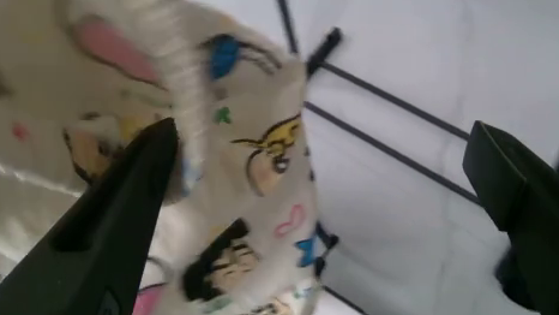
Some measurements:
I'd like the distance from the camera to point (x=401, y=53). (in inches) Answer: It's about 44.8 in away.
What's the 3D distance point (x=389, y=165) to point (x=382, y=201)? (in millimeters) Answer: They're about 100 mm apart.
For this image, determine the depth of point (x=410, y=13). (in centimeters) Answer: 118.1 cm from the camera.
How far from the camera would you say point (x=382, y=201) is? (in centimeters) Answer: It's about 98.7 cm away.
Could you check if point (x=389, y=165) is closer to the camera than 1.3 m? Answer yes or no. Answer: yes
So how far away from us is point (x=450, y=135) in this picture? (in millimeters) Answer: Its depth is about 1012 mm.
